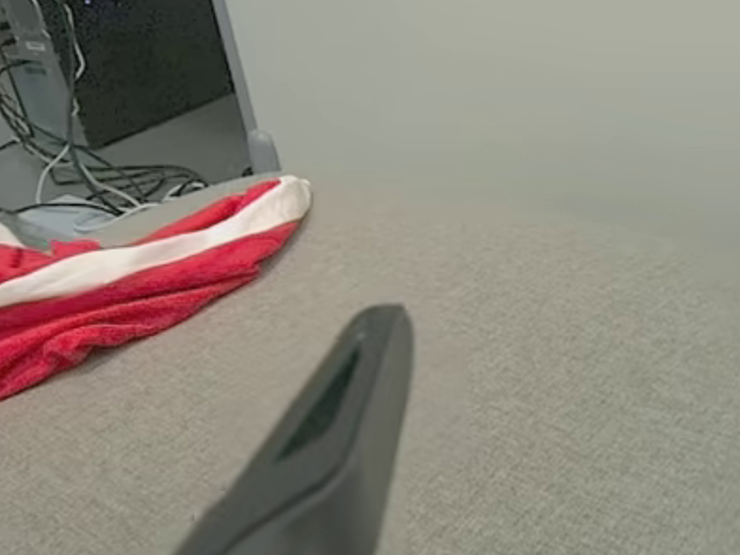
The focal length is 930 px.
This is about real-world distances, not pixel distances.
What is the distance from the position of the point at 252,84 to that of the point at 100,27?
3.471 ft

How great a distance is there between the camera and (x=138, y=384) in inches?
17.13

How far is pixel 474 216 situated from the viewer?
1.835 feet

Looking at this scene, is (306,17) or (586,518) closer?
(586,518)

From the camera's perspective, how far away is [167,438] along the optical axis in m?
0.39

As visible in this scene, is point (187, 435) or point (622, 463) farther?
point (187, 435)

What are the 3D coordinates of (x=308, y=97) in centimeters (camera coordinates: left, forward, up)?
(6.8, 110.9, 20.7)

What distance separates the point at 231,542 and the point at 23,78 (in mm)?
2251

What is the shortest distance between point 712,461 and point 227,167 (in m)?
1.69

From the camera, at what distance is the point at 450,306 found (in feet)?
1.46

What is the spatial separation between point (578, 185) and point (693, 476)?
59.9 centimetres

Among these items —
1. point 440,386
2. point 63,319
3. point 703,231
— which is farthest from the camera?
point 703,231

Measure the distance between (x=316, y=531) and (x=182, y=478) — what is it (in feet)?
0.97

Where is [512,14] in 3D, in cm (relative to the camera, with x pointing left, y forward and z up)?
(-12.7, 83.9, 24.0)

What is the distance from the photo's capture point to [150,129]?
7.361 feet

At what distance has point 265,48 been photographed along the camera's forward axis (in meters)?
1.13

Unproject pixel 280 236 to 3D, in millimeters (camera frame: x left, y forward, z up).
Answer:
(47, 534, 22)

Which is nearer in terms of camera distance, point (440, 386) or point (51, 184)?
point (440, 386)

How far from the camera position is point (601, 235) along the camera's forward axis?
19.99 inches

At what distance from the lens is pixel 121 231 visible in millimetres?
646

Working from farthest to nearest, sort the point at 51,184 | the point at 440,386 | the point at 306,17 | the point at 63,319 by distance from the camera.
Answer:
the point at 51,184 > the point at 306,17 > the point at 63,319 > the point at 440,386

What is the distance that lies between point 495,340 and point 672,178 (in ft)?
1.48

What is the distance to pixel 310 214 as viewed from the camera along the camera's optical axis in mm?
594
